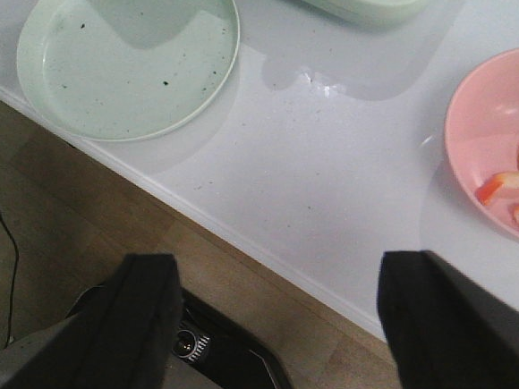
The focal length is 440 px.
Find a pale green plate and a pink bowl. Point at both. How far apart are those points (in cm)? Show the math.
Pale green plate: pixel (127, 47), depth ≈ 37.9 cm
Pink bowl: pixel (507, 98), depth ≈ 31.5 cm
Offset in the image plane ≈ 29.5 cm
Depth offset = 37.9 - 31.5 = 6.4 cm
Straight-line distance = sqrt(offset in the image plane^2 + depth offset^2) = sqrt(29.5^2 + 6.4^2) = 30.2 cm
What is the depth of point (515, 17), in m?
0.37
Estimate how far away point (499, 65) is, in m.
0.29
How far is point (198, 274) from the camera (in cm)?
112.3
